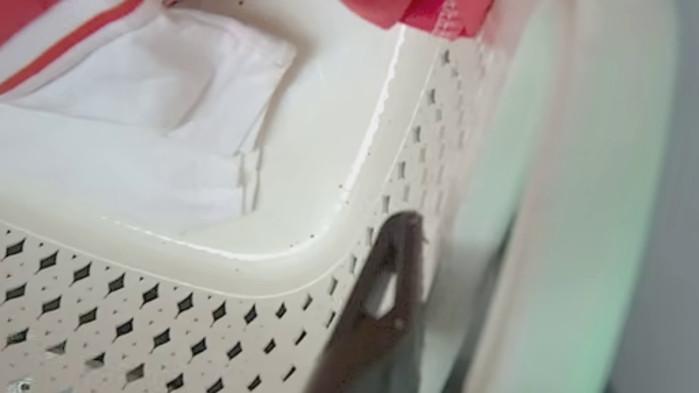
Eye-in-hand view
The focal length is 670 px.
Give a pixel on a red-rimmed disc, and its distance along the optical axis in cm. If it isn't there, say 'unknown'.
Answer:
unknown
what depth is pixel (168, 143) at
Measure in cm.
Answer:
24.3 centimetres.
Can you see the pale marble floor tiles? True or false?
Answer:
False.
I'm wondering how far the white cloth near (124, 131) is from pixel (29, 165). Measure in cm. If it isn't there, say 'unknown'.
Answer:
4.3 centimetres.
